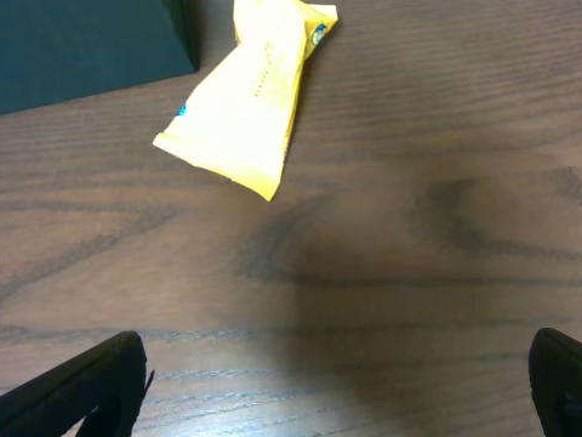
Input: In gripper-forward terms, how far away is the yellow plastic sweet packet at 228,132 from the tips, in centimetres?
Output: Roughly 13.1 centimetres.
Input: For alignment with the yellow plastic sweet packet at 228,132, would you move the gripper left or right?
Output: Left for the yellow plastic sweet packet at 228,132.
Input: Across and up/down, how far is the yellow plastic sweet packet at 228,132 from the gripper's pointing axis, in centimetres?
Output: It's 5.4 centimetres to the left and 2.6 centimetres up.
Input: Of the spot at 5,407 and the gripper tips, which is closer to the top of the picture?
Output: The gripper tips are nearer the top of the picture than the spot at 5,407.
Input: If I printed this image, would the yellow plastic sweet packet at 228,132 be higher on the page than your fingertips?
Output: Yes.
